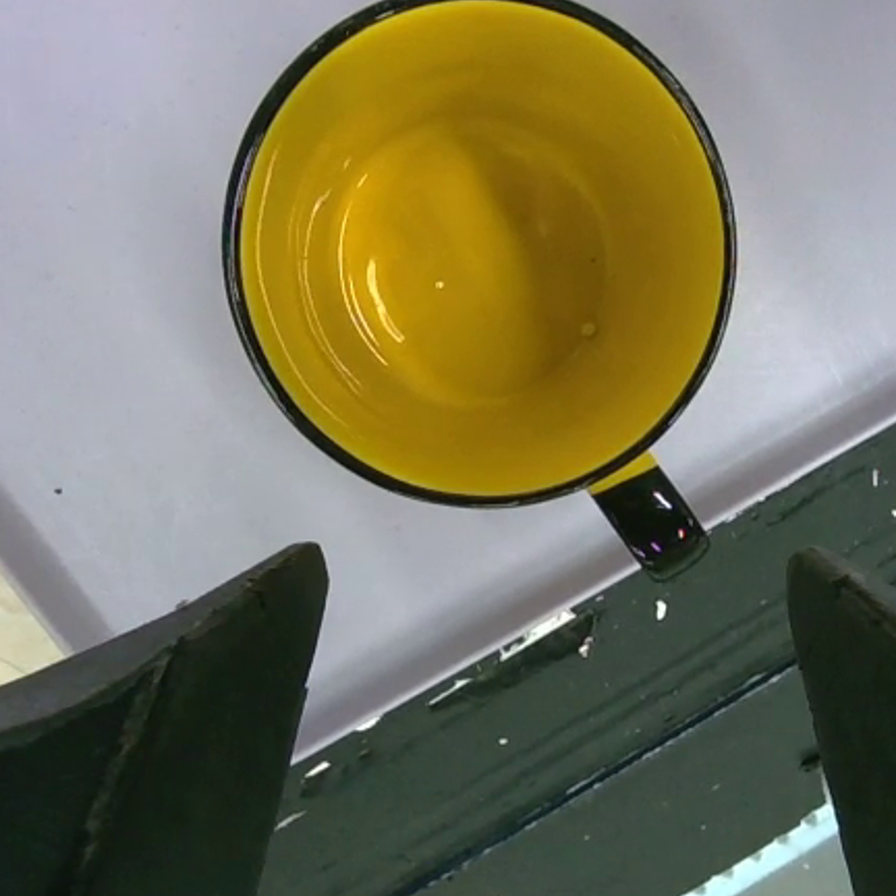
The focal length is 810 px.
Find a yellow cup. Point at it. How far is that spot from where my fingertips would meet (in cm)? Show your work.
Where the fingertips would meet: pixel (557, 568), depth ≈ 14.9 cm
Yellow cup: pixel (480, 225), depth ≈ 21.3 cm
Forward = object depth − fingertip depth = 21.3 − 14.9 = 6.4 cm
Right of the fingertips ≈ -2.0 cm
Down from the fingertips ≈ -8.2 cm
Total distance = √(forward² + right² + down²) = √(6.4² + (-2.0)² + (-8.2)²) = 10.6 cm
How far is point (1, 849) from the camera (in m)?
0.064
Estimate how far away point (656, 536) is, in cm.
16.1
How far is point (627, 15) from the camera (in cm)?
21.3
